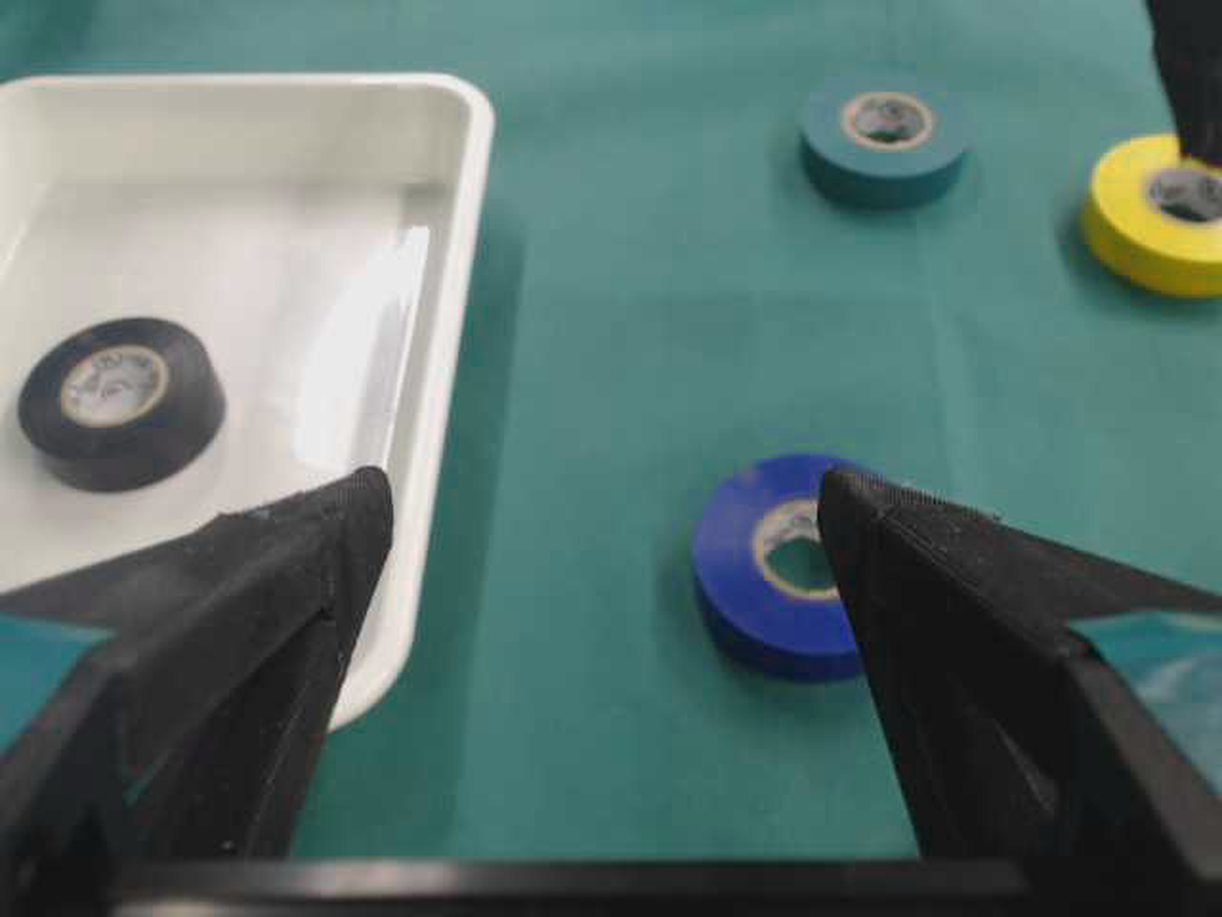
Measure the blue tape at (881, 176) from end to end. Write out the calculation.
True size ≈ 6.7 cm
Endpoints: (804, 139), (967, 139)
Apparent size = 967 - 804 = 163 px
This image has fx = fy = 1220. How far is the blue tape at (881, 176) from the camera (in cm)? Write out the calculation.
Depth = focal length * true size / apparent size = 1220 * 6.7 / 163 = 50.1 cm
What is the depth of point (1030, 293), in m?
0.47
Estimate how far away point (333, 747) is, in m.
0.37
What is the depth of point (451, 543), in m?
0.41
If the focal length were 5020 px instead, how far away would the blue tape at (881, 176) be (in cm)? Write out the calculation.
Depth = focal length * true size / apparent size = 5020 * 6.7 / 163 = 206.3 cm
